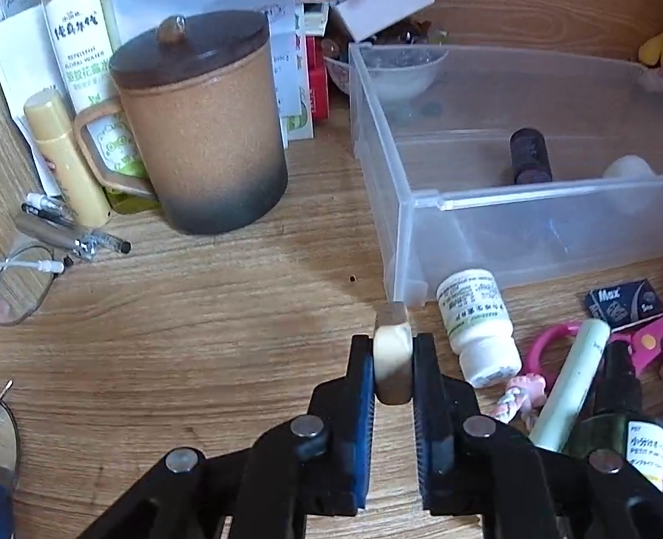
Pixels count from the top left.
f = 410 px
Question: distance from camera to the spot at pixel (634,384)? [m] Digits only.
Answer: 0.131

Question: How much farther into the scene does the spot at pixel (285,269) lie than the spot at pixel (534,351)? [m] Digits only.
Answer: 0.052

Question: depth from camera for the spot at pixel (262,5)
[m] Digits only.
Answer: 0.208

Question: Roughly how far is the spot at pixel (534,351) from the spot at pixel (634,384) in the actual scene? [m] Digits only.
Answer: 0.053

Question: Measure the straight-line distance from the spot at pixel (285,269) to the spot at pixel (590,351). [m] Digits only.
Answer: 0.161

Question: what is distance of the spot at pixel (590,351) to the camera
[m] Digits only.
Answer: 0.150

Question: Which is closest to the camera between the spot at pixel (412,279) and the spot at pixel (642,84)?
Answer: spot at pixel (412,279)

